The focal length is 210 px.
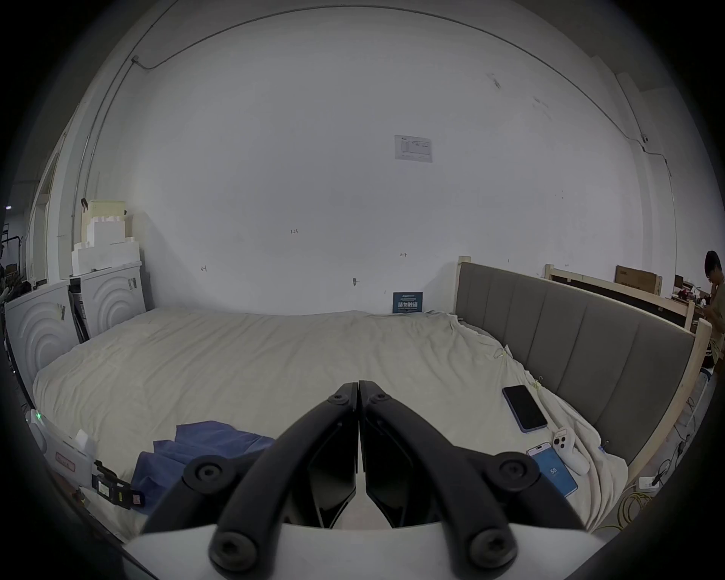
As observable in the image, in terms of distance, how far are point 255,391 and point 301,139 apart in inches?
49.40

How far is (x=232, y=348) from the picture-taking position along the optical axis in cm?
71.0

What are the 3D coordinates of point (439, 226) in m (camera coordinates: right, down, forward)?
(0.445, -0.370, 1.157)

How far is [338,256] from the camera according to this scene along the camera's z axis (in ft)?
3.845

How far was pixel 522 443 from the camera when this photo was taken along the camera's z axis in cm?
30.2

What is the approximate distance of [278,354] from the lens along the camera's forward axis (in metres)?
0.705

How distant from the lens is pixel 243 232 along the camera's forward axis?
1.111 m

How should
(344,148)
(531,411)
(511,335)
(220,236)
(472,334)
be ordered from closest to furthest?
1. (531,411)
2. (511,335)
3. (472,334)
4. (344,148)
5. (220,236)

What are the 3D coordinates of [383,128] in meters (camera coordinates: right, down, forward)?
(0.122, -0.939, 1.015)

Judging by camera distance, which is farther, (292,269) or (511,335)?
(292,269)

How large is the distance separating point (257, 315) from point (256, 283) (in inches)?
7.71

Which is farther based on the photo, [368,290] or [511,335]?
[368,290]

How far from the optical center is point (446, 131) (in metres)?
1.021

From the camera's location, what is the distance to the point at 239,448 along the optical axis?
0.311 metres

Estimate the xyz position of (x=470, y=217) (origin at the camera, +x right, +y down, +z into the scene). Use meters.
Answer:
(0.654, -0.445, 1.149)

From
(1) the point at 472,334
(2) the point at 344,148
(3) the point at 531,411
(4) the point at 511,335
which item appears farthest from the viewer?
(2) the point at 344,148

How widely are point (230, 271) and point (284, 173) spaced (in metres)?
0.666

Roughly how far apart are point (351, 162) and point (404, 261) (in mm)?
637

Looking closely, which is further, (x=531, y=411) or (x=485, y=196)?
(x=485, y=196)

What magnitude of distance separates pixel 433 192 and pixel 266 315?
1182 millimetres

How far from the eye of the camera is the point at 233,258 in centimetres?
113.9

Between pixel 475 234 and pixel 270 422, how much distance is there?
1.348 m

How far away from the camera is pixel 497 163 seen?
1.066m
